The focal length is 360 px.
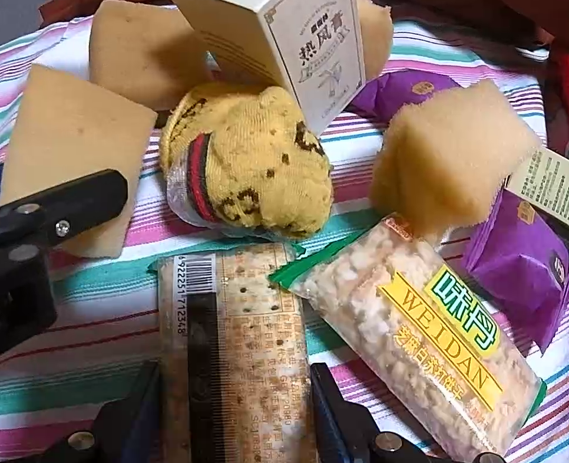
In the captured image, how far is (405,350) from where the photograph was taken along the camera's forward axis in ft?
0.351

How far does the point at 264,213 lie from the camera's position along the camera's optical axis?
0.119m

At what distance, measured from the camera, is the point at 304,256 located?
129 mm

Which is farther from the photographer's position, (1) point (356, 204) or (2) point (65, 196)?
(1) point (356, 204)

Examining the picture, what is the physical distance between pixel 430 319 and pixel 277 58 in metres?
0.103

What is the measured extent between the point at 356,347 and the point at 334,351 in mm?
15

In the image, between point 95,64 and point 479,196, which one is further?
point 95,64

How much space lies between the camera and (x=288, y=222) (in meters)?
0.124

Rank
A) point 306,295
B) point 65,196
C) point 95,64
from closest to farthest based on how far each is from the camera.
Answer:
point 65,196 < point 306,295 < point 95,64

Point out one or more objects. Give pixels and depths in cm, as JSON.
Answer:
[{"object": "cream carton", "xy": [287, 22], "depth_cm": 11.0}, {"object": "cracker packet", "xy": [234, 381], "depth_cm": 10.2}, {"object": "rice-snack bag", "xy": [417, 335], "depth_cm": 10.9}]

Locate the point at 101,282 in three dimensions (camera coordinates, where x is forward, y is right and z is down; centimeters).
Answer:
(13.6, -7.6, 2.0)

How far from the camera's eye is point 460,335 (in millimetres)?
112

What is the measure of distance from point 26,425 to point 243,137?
0.138 meters

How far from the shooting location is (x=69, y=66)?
19.2 centimetres

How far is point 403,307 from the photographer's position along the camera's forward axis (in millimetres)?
114

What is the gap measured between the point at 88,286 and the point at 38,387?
4.8 centimetres

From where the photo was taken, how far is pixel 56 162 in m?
0.110

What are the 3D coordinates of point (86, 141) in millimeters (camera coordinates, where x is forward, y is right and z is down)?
(118, -72, -36)
